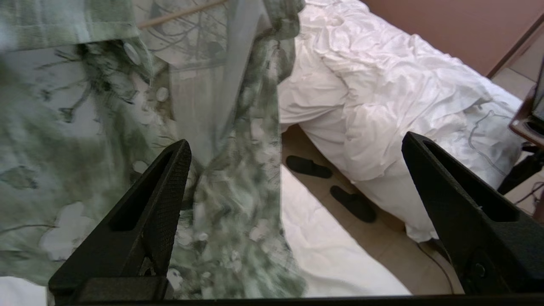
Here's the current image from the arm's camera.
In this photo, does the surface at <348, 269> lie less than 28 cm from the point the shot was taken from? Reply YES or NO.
NO
